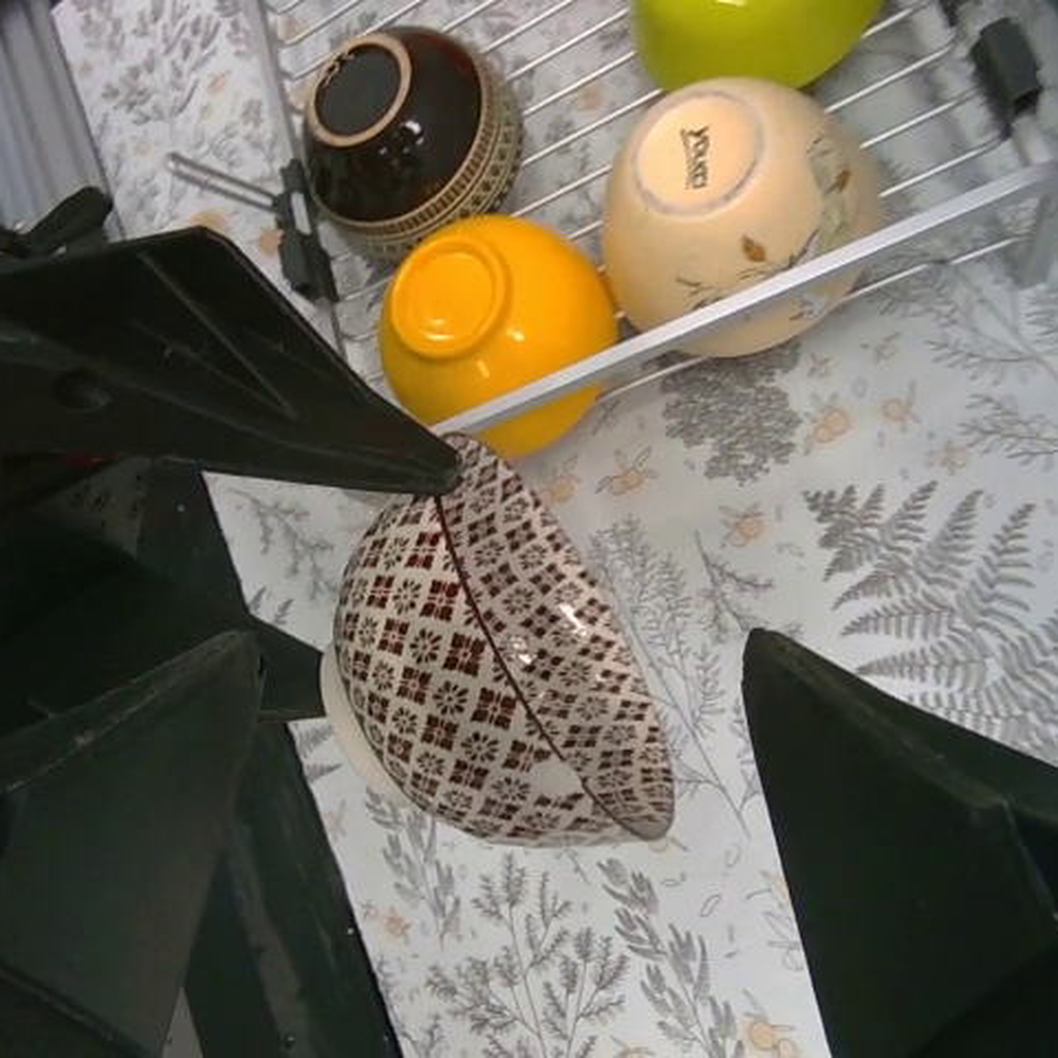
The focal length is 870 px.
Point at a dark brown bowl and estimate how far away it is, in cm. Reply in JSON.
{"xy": [411, 120], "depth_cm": 37.3}
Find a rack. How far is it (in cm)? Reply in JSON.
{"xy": [940, 89], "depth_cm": 38.4}
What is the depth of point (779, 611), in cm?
38.5
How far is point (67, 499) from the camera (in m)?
0.204
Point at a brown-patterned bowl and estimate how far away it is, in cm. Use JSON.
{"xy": [490, 699], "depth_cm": 17.1}
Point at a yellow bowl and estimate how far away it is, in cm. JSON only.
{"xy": [494, 307], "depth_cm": 34.3}
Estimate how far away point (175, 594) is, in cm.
23.8
